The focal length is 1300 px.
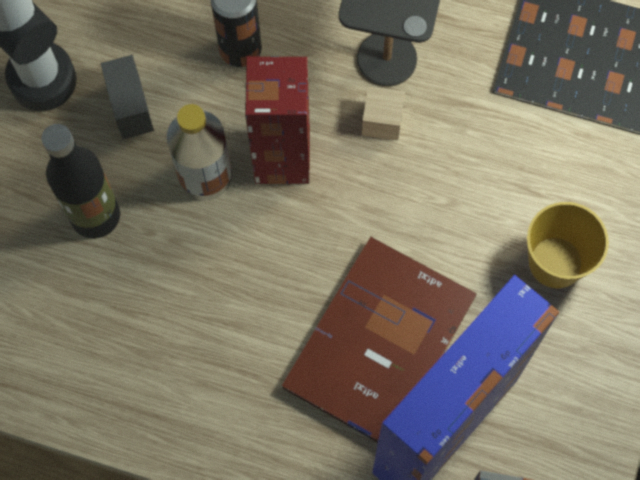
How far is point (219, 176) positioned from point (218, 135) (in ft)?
0.247

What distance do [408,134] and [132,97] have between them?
0.332 m

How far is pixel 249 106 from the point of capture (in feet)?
4.482

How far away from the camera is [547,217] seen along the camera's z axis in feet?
4.833

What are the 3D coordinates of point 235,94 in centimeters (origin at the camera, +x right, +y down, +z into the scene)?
(-10.3, -17.8, 159.1)

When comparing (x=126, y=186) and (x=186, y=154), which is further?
(x=126, y=186)

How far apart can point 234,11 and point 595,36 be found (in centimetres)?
45.4

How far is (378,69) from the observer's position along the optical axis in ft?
5.222

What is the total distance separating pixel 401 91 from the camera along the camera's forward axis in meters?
1.542

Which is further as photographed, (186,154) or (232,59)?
(232,59)

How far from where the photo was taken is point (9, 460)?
225.9 centimetres

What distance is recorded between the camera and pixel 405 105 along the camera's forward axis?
1.584m

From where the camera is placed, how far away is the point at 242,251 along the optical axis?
152.5 centimetres

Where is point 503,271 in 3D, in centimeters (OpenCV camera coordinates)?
(21.4, 3.7, 151.5)

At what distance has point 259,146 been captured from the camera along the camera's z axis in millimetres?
1444

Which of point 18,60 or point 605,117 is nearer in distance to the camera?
point 18,60

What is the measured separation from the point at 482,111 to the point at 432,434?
21.36 inches
